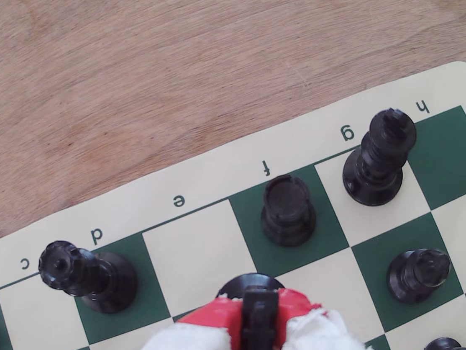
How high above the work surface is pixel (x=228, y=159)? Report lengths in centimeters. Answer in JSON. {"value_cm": 0.0}
